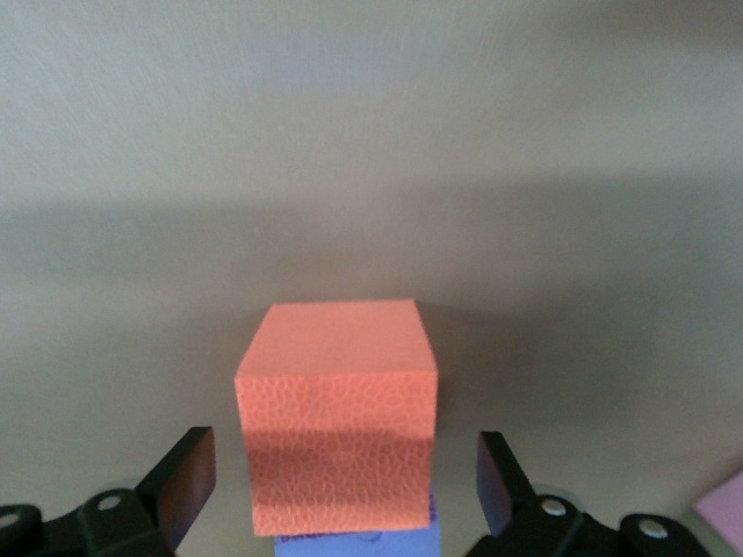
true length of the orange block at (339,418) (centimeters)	7.9
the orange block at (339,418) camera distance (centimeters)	12.7
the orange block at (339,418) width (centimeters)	5.5
